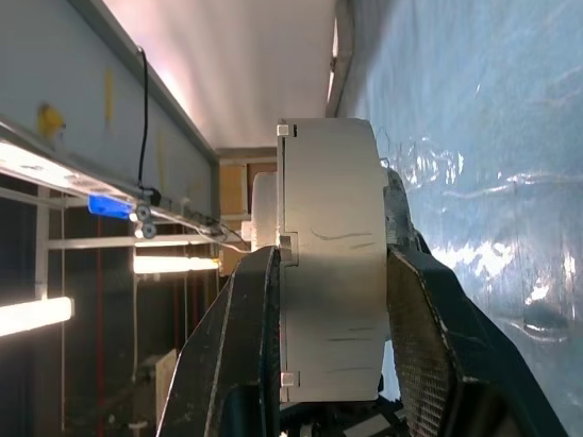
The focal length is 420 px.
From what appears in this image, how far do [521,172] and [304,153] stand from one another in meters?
0.15

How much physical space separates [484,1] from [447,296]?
0.783ft

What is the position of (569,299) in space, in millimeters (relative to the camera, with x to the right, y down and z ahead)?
(114, 33, 173)

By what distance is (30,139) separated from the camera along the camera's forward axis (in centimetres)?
38.4

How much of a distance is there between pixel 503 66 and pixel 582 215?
0.10m

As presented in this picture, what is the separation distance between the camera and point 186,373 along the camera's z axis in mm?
62

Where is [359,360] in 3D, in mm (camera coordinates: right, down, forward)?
(16, 34, 101)

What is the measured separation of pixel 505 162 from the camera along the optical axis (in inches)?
8.82

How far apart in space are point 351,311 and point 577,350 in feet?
0.42

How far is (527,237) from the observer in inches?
8.02

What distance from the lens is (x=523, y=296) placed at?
0.21 m

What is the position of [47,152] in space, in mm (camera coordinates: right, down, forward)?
(-245, -66, 413)

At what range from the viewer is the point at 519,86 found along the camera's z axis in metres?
0.21

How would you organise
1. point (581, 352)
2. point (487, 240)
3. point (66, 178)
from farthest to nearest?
point (66, 178)
point (487, 240)
point (581, 352)

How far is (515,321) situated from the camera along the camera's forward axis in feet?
0.71

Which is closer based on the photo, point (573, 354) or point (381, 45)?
point (573, 354)

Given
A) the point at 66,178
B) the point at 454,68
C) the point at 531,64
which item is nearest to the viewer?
the point at 531,64

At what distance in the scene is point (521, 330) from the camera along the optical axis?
20.9 centimetres

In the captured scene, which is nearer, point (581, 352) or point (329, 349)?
point (329, 349)

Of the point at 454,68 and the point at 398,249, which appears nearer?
the point at 398,249

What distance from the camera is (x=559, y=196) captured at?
0.18 m

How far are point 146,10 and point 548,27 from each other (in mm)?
732

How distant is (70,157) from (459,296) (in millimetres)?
494
